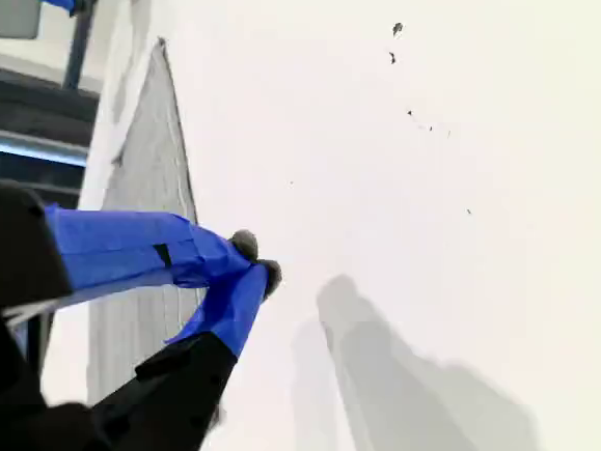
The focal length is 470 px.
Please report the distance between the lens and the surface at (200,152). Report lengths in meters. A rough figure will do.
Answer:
0.28 meters
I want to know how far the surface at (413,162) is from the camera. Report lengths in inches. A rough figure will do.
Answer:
5 inches
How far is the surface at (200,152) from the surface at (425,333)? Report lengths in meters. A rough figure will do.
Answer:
0.20 meters
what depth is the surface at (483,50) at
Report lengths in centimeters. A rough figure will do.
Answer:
12 centimeters
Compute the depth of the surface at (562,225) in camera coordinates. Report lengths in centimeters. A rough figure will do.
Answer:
9 centimeters
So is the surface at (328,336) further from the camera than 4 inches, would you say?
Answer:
yes
